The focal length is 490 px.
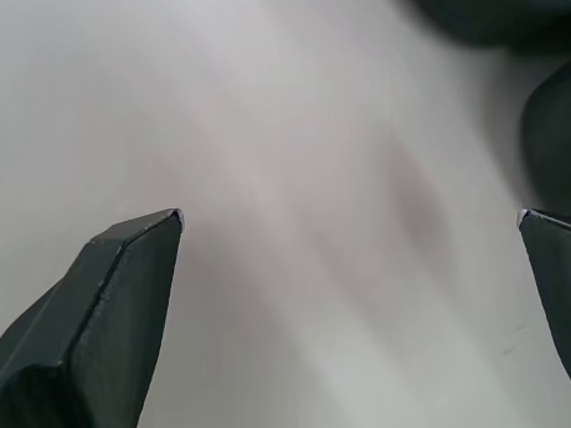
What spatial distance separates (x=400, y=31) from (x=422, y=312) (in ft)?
0.26

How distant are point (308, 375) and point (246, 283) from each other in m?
0.03

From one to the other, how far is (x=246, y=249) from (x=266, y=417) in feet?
0.12

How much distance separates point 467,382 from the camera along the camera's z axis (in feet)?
0.40

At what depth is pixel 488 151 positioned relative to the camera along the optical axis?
14.0 cm

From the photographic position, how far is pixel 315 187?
124mm

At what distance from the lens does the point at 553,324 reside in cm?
8.8

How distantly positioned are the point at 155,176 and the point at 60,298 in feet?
0.16

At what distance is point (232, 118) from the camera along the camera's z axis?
121 mm

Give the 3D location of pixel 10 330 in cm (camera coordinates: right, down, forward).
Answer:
(-3.5, 1.5, 6.4)

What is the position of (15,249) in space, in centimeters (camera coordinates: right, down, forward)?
(-5.3, 0.7, 9.9)

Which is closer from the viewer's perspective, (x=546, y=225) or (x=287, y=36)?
(x=546, y=225)

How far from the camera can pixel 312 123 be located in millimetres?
128

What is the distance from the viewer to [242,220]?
0.383 ft

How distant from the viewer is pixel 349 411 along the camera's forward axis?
0.11m

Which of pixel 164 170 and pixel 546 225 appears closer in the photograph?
pixel 546 225

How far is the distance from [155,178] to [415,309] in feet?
0.23

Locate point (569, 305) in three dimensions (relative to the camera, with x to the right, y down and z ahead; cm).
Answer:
(4.8, 1.6, 8.1)

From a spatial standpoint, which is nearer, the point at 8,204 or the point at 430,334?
the point at 8,204

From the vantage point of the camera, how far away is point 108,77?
0.375 feet
